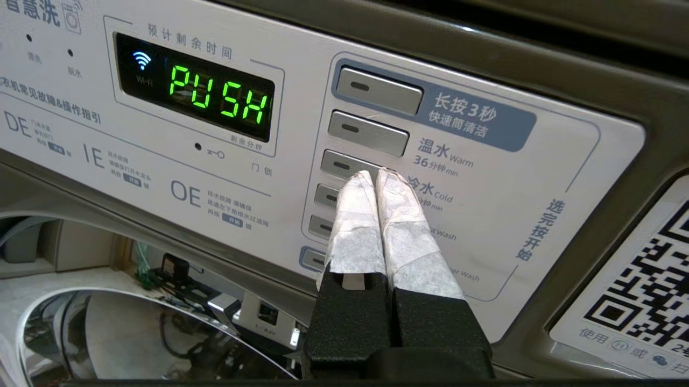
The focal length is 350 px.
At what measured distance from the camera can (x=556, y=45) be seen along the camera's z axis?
0.097m

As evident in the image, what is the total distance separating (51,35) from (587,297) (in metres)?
0.238

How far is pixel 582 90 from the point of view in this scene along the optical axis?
99mm

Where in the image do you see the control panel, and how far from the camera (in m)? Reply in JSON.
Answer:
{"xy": [484, 214], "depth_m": 0.125}

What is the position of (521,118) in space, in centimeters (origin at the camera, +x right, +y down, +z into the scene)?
(5.3, -2.3, 10.6)

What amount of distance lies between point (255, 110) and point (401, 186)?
61 millimetres

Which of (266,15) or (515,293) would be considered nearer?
(266,15)

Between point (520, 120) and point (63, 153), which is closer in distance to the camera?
point (520, 120)

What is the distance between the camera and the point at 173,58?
13.0 cm

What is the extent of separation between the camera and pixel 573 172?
0.360 feet

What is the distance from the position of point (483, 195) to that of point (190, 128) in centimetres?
11.7

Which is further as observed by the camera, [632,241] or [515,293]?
[515,293]

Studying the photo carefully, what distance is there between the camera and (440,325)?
71 millimetres

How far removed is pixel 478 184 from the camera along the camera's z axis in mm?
120

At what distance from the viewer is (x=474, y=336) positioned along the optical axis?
0.070 metres

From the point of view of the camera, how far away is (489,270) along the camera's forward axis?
0.446 feet

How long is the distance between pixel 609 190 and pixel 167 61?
0.160 m

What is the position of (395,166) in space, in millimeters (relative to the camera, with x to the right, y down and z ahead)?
(17, -9, 125)
